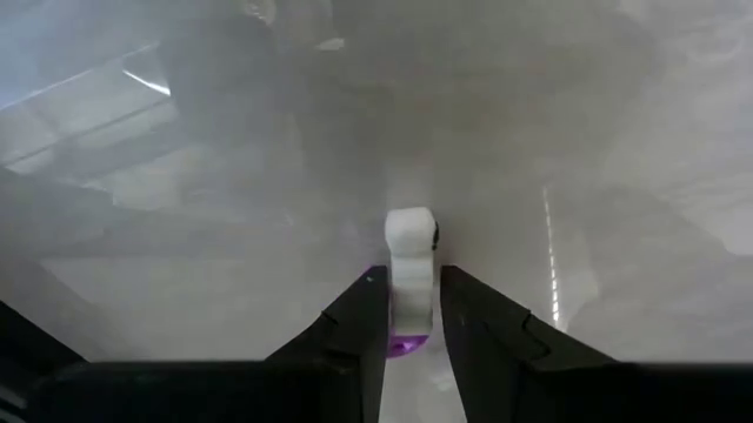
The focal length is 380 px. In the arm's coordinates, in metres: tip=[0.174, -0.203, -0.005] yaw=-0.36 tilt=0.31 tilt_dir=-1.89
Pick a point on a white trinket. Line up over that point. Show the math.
White trinket: at (411, 252)
Spot straight below the gripper: (414, 281)
Gap right in the image ≈ -0.002 m
Gap up in the image ≈ 0.014 m
Image right, in the arm's axes = (cos(yaw), sin(yaw)) = (cos(-0.36), sin(-0.36)) = (0.936, -0.352)
Image up, in the arm's axes = (-sin(yaw), cos(yaw)) = (0.352, 0.936)
Move = gap right × image right + gap up × image up = -0.002 × (0.936, -0.352) + 0.014 × (0.352, 0.936) = (0.003, 0.014) m
New position = tip + move = (0.174, -0.203) + (0.003, 0.014) = (0.177, -0.189) m
Length of the move = √(0.003² + 0.014²) = 0.014 m
Lined up already (within 0.02 m)? 0.014 < 0.02, so yes
